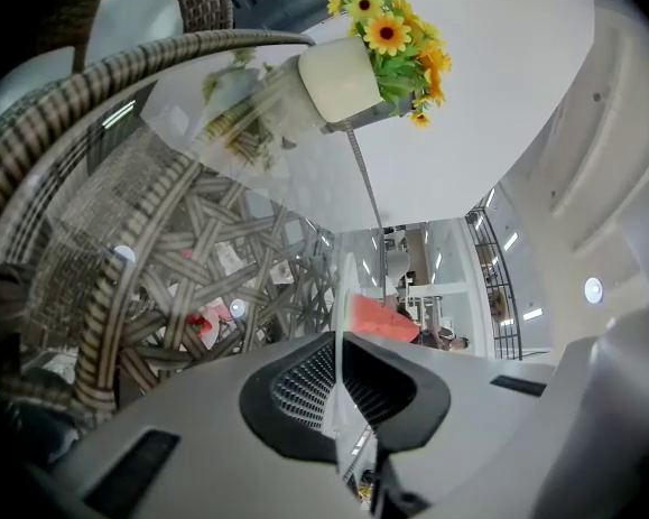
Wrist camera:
the spot at <467, 330> camera depth (metres)	2.94
farther object (the spot at <487, 272> | the spot at <367, 105>)	spot at <487, 272>
sensor-to-spot at <341, 195> distance (metres)	0.24
true distance the spot at <483, 192> to the spot at <341, 195> (metres)	3.19
foreground pick, the spot at <475, 251> vs the spot at <483, 192>	spot at <483, 192>
point-to-point distance the spot at <487, 272>–the spot at <367, 105> (metres)	5.44
Distance (the spot at <401, 148>, the spot at <475, 251>) (metres)	3.65
